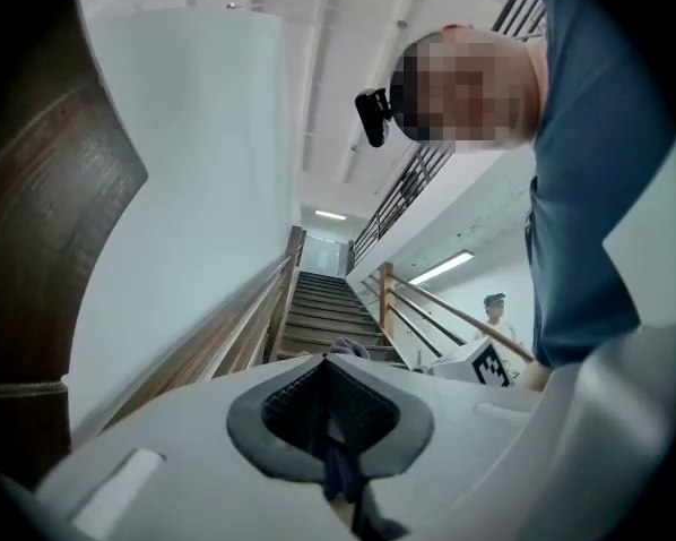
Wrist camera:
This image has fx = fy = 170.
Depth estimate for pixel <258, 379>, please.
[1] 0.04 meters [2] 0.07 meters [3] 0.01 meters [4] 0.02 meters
2
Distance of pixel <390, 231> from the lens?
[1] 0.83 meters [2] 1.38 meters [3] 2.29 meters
3
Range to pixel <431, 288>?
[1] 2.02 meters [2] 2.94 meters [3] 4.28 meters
2
